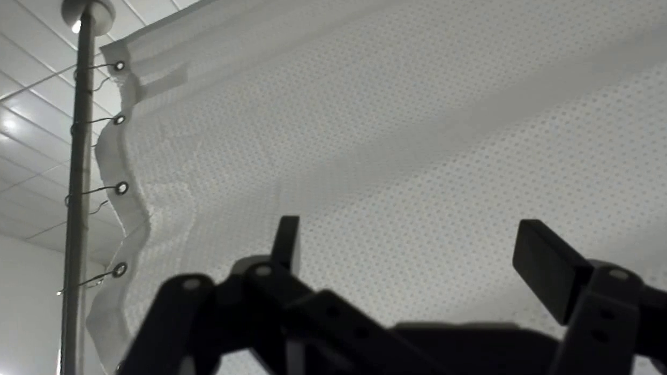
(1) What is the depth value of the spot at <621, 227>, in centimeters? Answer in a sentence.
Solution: Relative to the camera, the spot at <621, 227> sits at a depth of 33.0 centimeters.
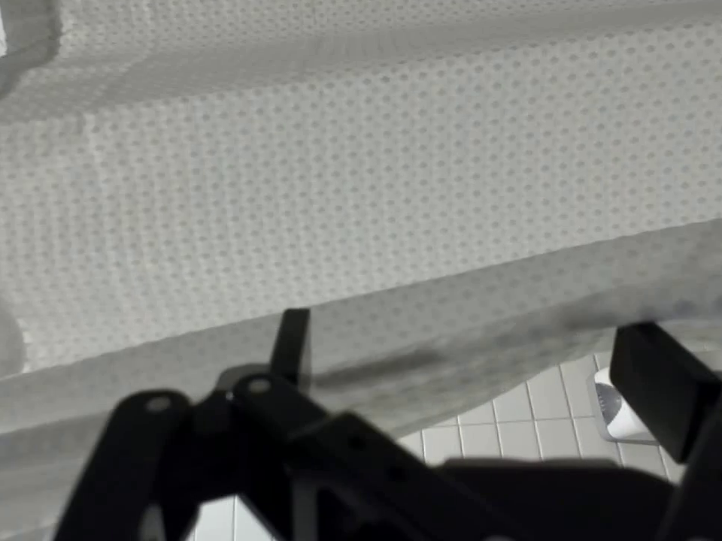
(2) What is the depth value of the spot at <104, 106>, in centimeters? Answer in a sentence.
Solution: Relative to the camera, the spot at <104, 106> sits at a depth of 28.1 centimeters.
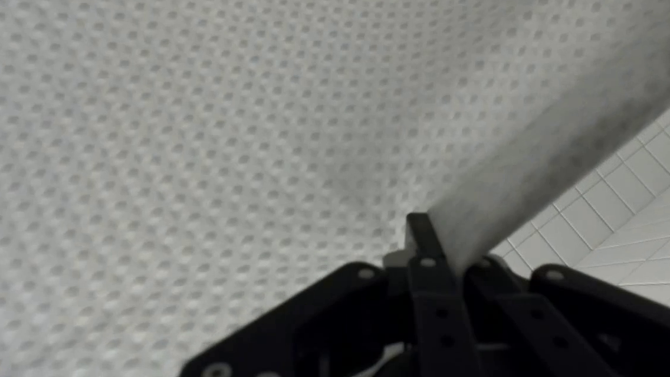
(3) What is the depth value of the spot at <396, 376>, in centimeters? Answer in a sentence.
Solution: Relative to the camera, the spot at <396, 376> sits at a depth of 8.5 centimeters.
